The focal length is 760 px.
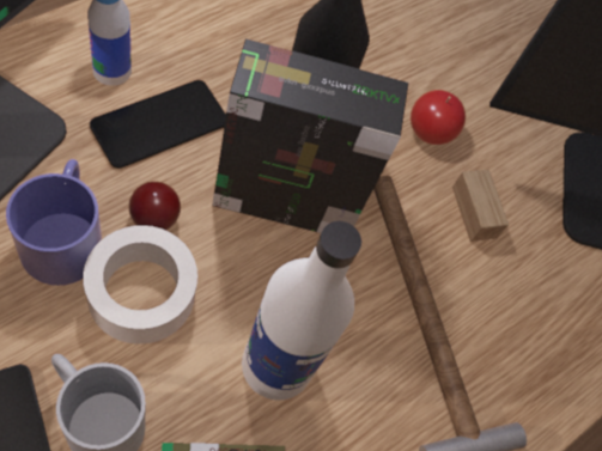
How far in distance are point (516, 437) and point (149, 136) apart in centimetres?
52.6

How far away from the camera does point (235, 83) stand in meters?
0.69

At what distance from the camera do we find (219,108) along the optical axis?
3.044ft

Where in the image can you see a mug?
(54, 224)

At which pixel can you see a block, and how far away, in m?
(480, 205), 0.894 m

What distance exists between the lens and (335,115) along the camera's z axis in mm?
693

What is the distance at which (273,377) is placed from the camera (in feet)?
2.36

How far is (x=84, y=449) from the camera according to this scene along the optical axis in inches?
25.52

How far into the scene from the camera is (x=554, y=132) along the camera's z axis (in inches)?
40.03

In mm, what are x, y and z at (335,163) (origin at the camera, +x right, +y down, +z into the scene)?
(34, -62, 751)

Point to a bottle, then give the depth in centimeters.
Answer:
(302, 316), 60.4 centimeters

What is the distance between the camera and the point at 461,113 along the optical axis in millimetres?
928

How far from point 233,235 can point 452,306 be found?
0.866ft

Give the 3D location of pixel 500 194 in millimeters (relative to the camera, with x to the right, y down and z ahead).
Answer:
(251, -39, 954)

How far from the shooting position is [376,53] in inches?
40.35
